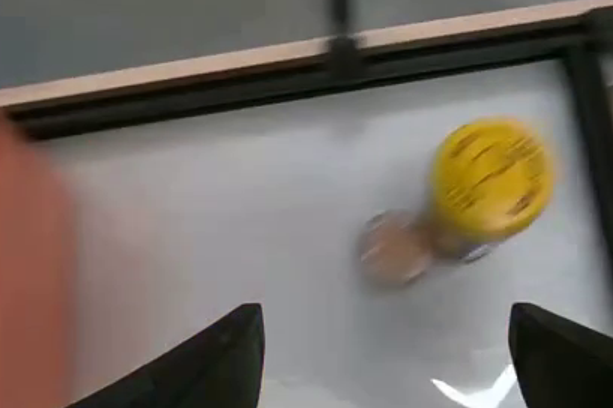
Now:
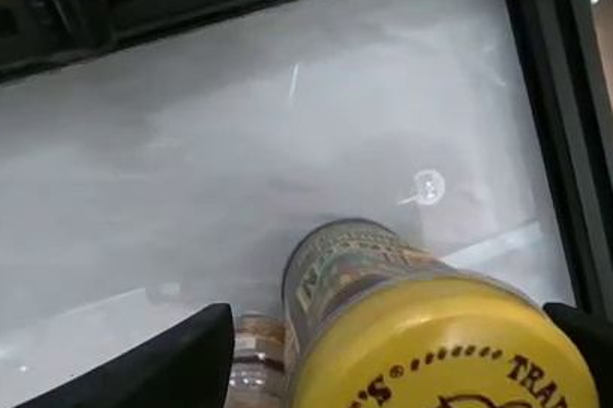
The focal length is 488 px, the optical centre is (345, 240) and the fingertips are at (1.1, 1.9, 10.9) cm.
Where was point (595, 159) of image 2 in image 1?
out of view
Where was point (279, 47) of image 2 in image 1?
[444, 94]
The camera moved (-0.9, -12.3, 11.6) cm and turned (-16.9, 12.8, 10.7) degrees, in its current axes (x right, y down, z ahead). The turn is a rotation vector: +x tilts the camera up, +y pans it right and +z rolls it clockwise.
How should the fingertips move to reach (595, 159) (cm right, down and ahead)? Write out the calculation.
Same point in image 1: out of view, so can't triangulate
Depth ≈ 17.5 cm
Right of the camera = (x - centre x) * depth / focal length = (595 - 345) * 17.5 / 488 = 9.0 cm
Down from the camera = (y - centre y) * depth / focal length = (159 - 240) * 17.5 / 488 = -2.9 cm
From the fingertips = (right, down, depth) - fingertips = (9.0, -2.9, 17.5) - (1.1, 1.9, 10.9) = (7.9, -4.8, 6.6) cm
Between the fingers? no
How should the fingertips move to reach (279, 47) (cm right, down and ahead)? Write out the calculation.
Same point in image 1: (444, 94)
Lens distortion: small
Corrected for the turn = (444, 94) rotated by (16.9, -12.8, -10.7) degrees = (293, -88)
Disparity in y = -88 - 47 = -135 px
Pixels from centre = -88 - 240 = -328 px
Depth = (focal length * move down - pixels from centre * move ahead) / disparity = (488 * (-12.3) - (-328) * 11.6) / (-135) = (-6002.4 - (-3804.8)) / (-135) = -2197.6 / (-135) = 16.3 cm
Right of the camera = (x - centre x) * depth / focal length = (279 - 345) * 16.3 / 488 = -2.2 cm
Down from the camera = (y - centre y) * depth / focal length = (47 - 240) * 16.3 / 488 = -6.4 cm
From the fingertips = (right, down, depth) - fingertips = (-2.2, -6.4, 16.3) - (1.1, 1.9, 10.9) = (-3.3, -8.3, 5.4) cm
Between the fingers? no
